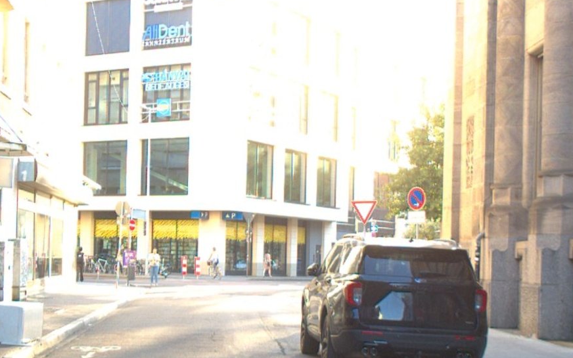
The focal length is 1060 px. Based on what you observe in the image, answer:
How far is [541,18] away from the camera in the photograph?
21896 mm

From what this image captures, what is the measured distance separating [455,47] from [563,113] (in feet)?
24.2

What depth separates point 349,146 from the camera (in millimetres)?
78772

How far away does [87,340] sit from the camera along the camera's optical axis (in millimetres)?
17644

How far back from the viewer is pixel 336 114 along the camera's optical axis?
78050 mm

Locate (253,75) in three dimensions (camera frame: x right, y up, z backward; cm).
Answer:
(-208, 605, -6614)

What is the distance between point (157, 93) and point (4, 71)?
3960 centimetres

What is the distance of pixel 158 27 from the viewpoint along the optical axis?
66.5 meters

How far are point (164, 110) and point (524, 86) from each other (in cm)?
4485

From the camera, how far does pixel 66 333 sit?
18.6 metres

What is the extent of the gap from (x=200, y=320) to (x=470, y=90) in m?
8.44

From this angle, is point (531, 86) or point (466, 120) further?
point (466, 120)

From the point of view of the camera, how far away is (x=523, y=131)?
74.4 feet

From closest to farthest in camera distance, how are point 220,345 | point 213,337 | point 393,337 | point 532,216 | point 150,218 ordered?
point 393,337
point 220,345
point 213,337
point 532,216
point 150,218

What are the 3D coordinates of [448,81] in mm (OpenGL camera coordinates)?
(4006, 2310, -27142)

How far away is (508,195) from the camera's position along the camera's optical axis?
22.7m

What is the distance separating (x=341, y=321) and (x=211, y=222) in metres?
52.7

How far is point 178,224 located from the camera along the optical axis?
66907mm

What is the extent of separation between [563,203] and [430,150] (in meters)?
41.3

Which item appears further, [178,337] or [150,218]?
[150,218]

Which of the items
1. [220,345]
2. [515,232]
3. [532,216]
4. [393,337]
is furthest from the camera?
[515,232]

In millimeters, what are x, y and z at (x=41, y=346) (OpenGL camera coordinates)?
(-3735, -2442, -15884)

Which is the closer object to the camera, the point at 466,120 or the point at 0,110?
the point at 0,110
